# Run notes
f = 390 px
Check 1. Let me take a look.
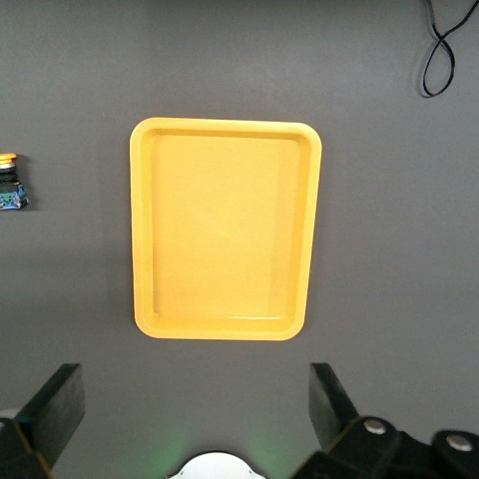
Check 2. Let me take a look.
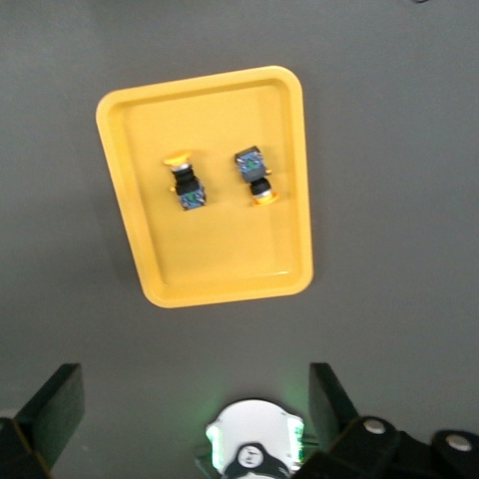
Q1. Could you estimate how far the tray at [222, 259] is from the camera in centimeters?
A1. 61.6

